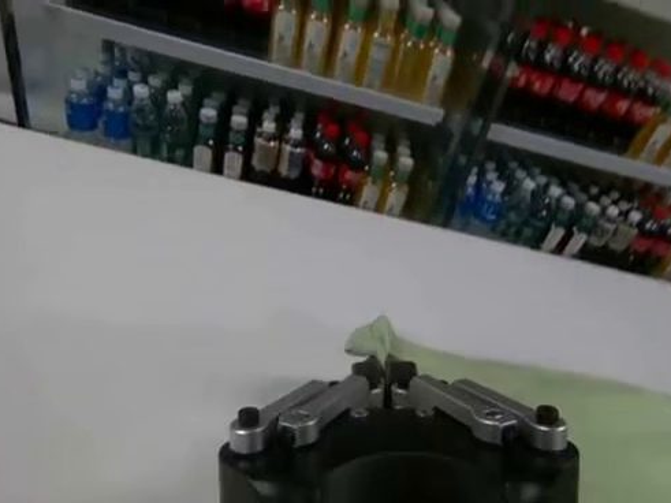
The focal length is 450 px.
[request] Estimate how far from the lens the spot at (668, 321) is.
[reply] approximately 41.7 centimetres
[request] how far away is the spot at (425, 36) from the camera in this shot
[reply] approximately 102.7 centimetres
[request] What is the depth value of the spot at (89, 218)?
[reply] approximately 32.9 centimetres
[request] What depth would a depth sensor at the camera report for the spot at (668, 190)?
[reply] approximately 144.1 centimetres
[request] Depth check: is the spot at (350, 312) in front of the spot at (386, 25) from the camera's point of view? Return a boolean.
[reply] true
[request] depth from camera for the spot at (353, 62)
[reply] approximately 103.5 centimetres
